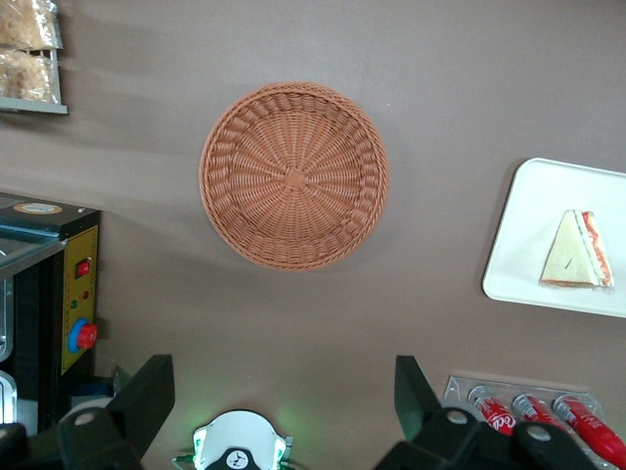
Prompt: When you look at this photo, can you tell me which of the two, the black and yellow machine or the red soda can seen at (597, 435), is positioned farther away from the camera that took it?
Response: the red soda can

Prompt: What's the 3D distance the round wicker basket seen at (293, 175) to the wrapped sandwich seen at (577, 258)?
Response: roughly 50.1 centimetres

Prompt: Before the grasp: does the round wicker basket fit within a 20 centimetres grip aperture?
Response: no

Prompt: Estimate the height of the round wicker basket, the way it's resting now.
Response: roughly 5.8 centimetres

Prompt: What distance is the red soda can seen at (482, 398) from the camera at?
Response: roughly 75.5 centimetres

